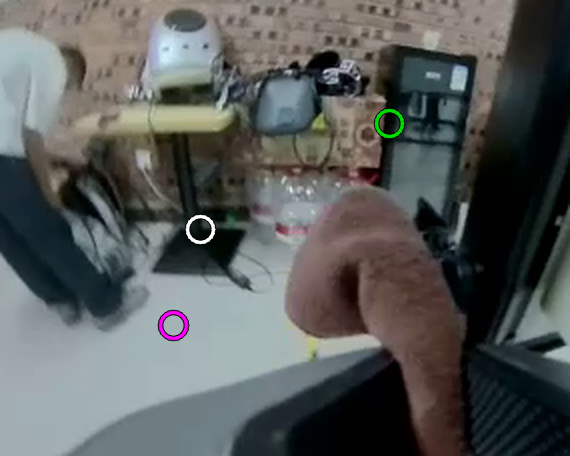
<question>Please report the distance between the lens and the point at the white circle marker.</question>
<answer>160 centimetres</answer>
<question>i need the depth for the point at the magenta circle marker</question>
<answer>126 centimetres</answer>
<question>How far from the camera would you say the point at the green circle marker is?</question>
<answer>114 centimetres</answer>
